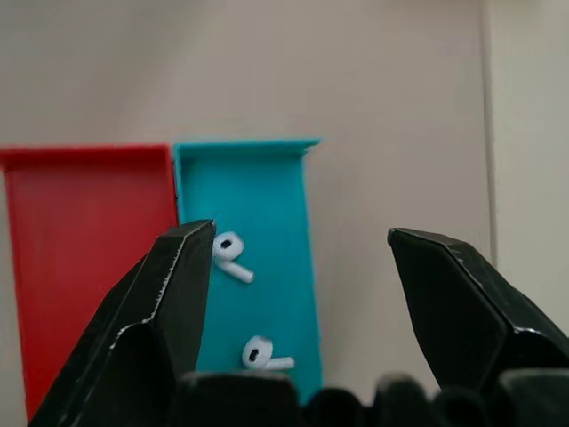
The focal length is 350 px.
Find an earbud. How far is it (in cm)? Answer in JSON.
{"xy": [228, 245], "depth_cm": 17.2}
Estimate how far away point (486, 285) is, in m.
0.065
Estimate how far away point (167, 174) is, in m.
0.153
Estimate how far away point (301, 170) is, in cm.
18.9
